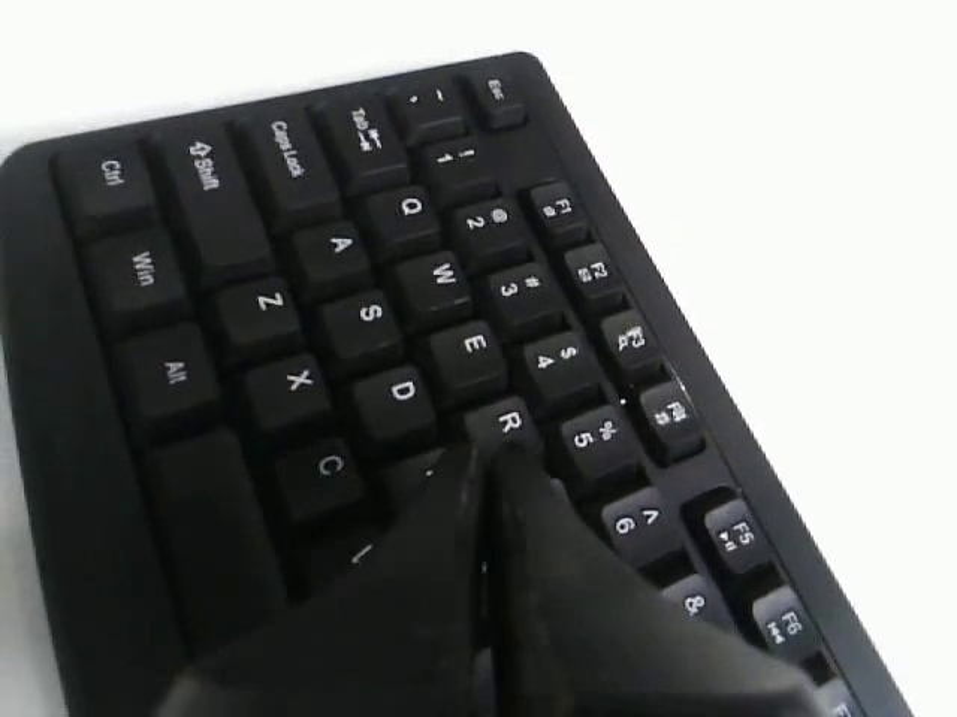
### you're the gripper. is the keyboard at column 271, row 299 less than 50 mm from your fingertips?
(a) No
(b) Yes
(a)

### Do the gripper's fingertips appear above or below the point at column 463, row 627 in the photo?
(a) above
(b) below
(a)

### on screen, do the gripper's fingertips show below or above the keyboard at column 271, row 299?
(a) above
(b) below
(b)

